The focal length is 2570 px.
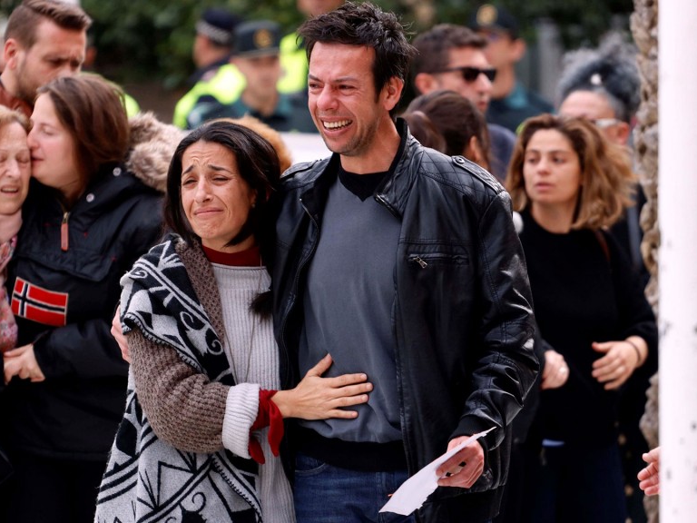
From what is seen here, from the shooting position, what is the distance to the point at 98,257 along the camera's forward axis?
907cm

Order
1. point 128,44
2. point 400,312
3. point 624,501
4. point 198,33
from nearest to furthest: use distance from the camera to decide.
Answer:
point 400,312 < point 624,501 < point 198,33 < point 128,44

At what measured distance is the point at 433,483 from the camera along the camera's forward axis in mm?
6535

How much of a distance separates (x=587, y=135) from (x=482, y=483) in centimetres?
462

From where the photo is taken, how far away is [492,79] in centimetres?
1359

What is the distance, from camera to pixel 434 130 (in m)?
9.98

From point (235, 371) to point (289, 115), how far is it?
9.15 meters

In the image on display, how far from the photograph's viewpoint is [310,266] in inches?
289

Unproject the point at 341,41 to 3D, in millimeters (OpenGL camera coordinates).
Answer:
(-19, 617, -7215)

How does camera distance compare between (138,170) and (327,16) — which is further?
(138,170)

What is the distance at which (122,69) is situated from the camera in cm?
2534

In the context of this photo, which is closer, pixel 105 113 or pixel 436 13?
pixel 105 113

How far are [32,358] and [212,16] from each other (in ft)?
32.7

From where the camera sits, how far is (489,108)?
17.5 meters

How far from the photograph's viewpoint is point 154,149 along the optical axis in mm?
9523

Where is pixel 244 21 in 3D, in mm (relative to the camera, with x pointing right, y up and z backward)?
(-828, 1912, -20499)

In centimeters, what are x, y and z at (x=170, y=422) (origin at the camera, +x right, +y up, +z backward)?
(-50, -45, -717)

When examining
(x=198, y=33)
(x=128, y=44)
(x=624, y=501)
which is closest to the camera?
(x=624, y=501)

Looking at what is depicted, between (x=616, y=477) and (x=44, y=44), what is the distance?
304 centimetres

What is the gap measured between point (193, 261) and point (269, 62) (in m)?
8.75

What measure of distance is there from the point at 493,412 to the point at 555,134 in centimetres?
474

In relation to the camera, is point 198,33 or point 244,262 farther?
point 198,33

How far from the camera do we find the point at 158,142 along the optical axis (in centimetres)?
965
